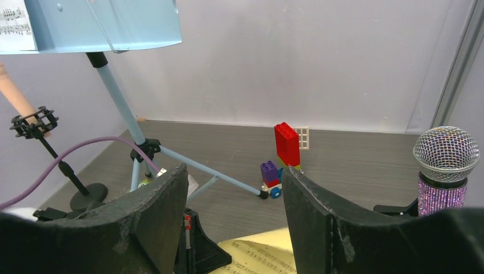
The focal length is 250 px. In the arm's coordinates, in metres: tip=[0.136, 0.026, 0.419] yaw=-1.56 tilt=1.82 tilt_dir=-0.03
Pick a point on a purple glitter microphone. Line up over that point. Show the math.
Purple glitter microphone: pixel (446, 149)
Spot straight below the gripper: below the picture
Offset right in the picture: about 0.188 m
Offset up in the picture: about 0.071 m
Picture right, in the arm's axes = (cos(yaw), sin(yaw)) = (cos(-1.56), sin(-1.56)) = (0.011, -1.000)
Picture up, in the arm's axes = (-sin(yaw), cos(yaw)) = (1.000, 0.011)
Move = offset right * picture right + offset up * picture up = 0.188 * (0.011, -1.000) + 0.071 * (1.000, 0.011) = (0.073, -0.187) m
Target = tip + move = (0.136, 0.026) + (0.073, -0.187) = (0.209, -0.161) m
Distance to move = sqrt(0.073^2 + (-0.187)^2) = 0.201 m
Already lined up (within 0.02 m)? 0.201 >= 0.02, so no
